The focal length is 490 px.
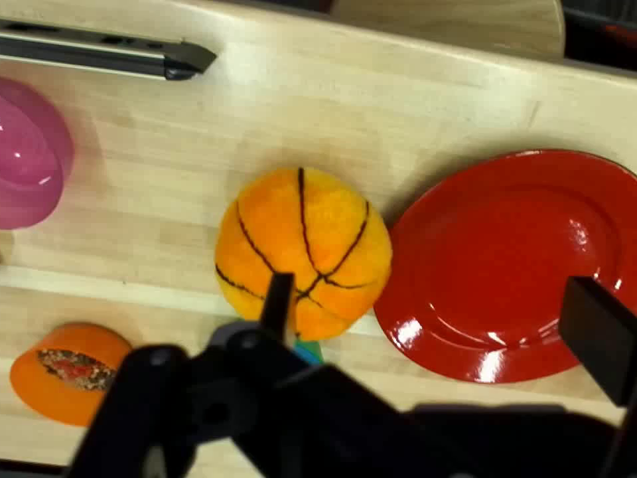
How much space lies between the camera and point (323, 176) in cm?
36.3

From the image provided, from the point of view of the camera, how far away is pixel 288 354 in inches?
4.33

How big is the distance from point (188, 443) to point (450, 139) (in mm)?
319

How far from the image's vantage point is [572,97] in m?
0.352

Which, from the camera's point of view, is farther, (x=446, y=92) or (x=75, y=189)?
(x=75, y=189)

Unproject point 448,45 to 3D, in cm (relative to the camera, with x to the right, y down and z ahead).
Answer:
(9.2, -13.7, 34.2)

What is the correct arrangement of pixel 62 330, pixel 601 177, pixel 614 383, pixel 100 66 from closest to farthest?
pixel 614 383, pixel 100 66, pixel 601 177, pixel 62 330

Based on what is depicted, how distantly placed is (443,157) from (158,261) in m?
0.273

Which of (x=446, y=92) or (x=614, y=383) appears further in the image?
(x=446, y=92)

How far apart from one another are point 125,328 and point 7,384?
0.173 meters

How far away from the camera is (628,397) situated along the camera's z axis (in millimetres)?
124

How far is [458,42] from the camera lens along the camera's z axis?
347mm

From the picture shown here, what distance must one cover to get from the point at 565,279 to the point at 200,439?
1.345 feet

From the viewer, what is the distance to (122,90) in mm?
371

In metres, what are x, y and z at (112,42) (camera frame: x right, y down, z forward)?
(-0.137, -0.131, 0.331)

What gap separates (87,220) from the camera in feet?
1.434

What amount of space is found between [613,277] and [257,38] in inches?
14.33

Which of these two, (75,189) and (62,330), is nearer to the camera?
(75,189)

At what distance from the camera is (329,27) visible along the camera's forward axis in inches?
13.29

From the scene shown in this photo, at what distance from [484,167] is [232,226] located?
0.643 feet

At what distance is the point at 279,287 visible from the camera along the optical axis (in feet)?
0.471

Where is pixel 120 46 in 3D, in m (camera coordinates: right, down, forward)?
(-0.130, -0.126, 0.327)

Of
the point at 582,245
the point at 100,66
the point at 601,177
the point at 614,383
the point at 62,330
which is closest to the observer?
the point at 614,383
